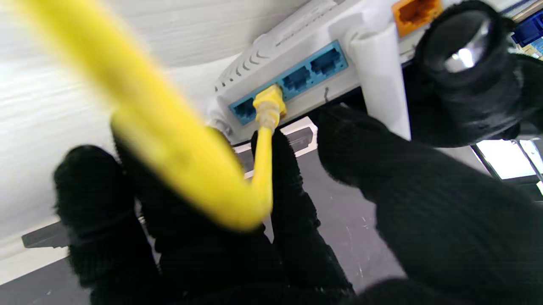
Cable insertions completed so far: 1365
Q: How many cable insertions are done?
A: 1365 cable insertions have been completed so far.
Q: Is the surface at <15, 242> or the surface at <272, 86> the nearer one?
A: the surface at <272, 86>
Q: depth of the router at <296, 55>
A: 10.9 cm
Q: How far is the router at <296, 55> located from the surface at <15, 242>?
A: 55.0 cm
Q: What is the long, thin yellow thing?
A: It's an Ethernet cable.
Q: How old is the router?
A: I can't tell the router's age from this photo.
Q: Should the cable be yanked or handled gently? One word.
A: Gently
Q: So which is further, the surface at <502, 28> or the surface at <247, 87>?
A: the surface at <247, 87>
